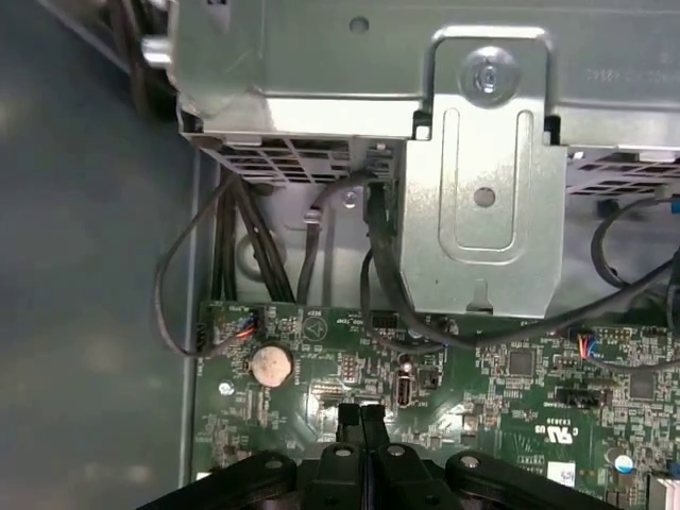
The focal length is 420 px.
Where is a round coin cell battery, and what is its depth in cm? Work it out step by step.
Pixel: (270, 364)
Opposite edges: (256, 380), (286, 350)
Span in the image = sqrt((286 - 256)^2 + (380 - 350)^2) = 42 px
Actual span ≈ 2.1 cm
Depth = focal length * actual span / span in the image = 420 * 2.1 / 42 = 21.0 cm
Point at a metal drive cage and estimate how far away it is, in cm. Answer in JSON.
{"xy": [483, 201], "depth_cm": 12.7}
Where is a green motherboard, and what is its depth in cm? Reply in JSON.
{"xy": [509, 404], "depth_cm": 20.6}
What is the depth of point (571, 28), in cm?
12.6
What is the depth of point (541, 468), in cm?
20.5
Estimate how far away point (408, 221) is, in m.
0.128
